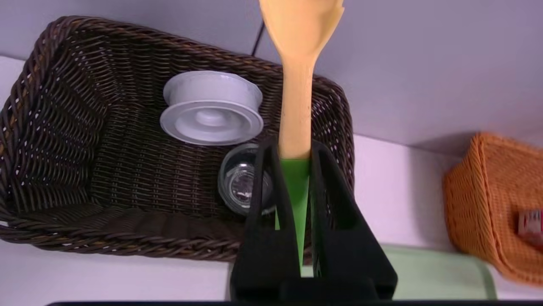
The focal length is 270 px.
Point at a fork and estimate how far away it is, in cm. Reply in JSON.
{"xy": [297, 84], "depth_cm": 11.7}
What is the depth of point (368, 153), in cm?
43.3
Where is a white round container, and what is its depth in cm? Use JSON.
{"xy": [211, 114], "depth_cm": 29.2}
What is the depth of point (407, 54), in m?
0.272
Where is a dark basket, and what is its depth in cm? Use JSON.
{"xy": [54, 127], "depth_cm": 24.3}
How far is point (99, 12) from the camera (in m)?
0.252
